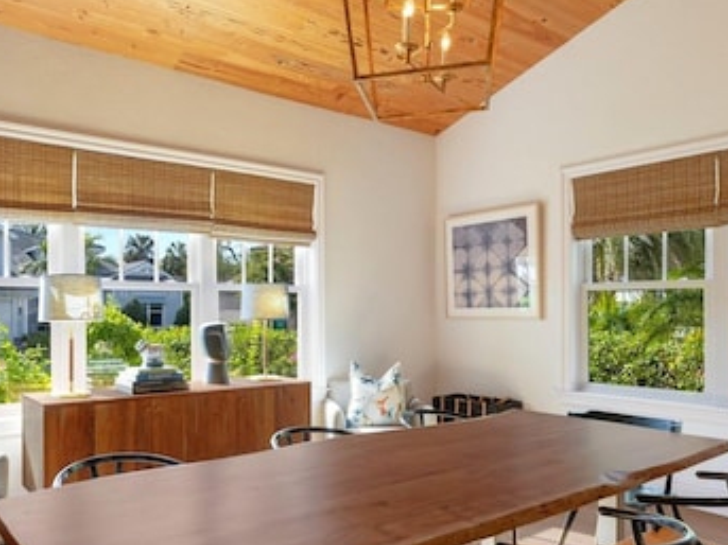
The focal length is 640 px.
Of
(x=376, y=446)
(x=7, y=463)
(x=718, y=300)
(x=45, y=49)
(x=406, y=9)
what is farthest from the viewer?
(x=718, y=300)

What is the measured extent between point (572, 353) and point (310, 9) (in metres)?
2.99

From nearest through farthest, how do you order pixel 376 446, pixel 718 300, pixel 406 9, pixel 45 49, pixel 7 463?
pixel 406 9 < pixel 376 446 < pixel 7 463 < pixel 45 49 < pixel 718 300

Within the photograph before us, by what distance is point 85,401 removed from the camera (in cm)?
311

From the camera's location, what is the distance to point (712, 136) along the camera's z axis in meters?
4.32

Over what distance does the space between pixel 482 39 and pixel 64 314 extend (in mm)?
3301

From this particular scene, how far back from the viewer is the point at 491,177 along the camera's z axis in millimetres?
5386

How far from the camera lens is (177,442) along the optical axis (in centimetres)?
340

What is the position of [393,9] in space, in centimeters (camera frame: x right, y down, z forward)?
(8, -85, 215)

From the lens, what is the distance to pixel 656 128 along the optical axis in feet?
14.9

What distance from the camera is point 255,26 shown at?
3.91m

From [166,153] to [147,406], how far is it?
1.64 m

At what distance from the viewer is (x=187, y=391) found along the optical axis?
351 cm

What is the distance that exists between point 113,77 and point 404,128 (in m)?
2.52

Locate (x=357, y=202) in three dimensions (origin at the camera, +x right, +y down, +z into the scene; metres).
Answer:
(-0.08, -0.55, 5.14)

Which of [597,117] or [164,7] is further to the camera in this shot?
[597,117]

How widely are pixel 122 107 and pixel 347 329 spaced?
91.0 inches

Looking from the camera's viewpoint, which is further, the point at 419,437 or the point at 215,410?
the point at 215,410

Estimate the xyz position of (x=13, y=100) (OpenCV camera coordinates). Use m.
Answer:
(-1.96, -0.96, 3.38)

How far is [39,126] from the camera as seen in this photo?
3.45 metres

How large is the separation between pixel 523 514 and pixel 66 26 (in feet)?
11.2

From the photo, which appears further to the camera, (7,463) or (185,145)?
(185,145)

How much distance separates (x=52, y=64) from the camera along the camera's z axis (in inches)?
139
